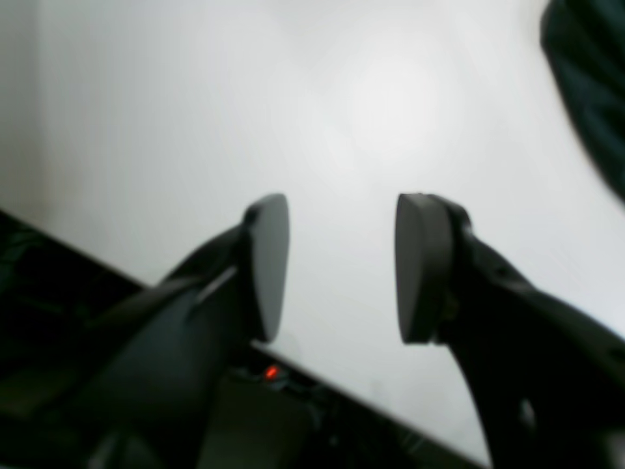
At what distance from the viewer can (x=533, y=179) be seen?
0.697 feet

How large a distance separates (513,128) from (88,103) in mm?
240

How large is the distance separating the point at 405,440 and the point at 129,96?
23.0 cm

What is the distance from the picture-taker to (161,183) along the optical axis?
18.5 centimetres

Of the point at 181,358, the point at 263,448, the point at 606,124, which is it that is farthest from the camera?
the point at 606,124

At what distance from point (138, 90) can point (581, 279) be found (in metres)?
0.278

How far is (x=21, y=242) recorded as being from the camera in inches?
6.97

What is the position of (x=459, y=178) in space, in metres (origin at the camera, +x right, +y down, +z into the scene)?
(0.088, -0.034, 0.205)

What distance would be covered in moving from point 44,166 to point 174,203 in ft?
0.198

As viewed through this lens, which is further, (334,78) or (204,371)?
(334,78)

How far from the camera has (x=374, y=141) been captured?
0.202 m

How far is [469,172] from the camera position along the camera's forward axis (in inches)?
8.14

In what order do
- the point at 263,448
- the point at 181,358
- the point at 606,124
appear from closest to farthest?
the point at 181,358 → the point at 263,448 → the point at 606,124

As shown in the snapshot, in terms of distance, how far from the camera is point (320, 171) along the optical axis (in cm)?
19.6

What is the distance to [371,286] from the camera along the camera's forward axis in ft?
0.624

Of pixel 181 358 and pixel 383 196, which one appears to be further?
pixel 383 196

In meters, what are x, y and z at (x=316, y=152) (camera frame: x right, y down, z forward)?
(0.003, -0.045, 0.197)

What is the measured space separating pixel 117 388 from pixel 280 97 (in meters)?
0.174

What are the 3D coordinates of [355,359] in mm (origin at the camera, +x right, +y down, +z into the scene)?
(23, 66, 184)

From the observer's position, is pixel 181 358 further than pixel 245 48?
No

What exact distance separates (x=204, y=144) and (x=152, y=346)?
14.4cm

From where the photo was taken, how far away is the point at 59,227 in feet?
0.581

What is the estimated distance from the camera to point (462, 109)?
0.694 ft
